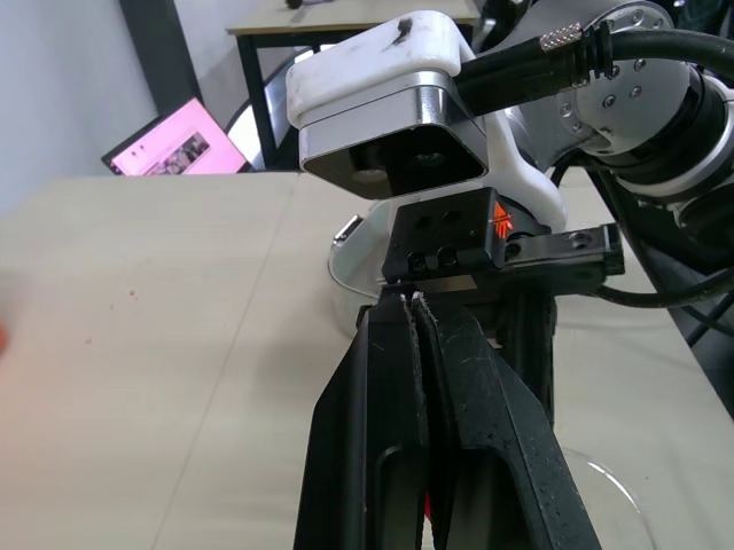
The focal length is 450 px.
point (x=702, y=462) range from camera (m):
0.30
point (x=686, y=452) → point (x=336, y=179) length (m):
0.33
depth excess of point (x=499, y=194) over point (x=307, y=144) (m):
0.04
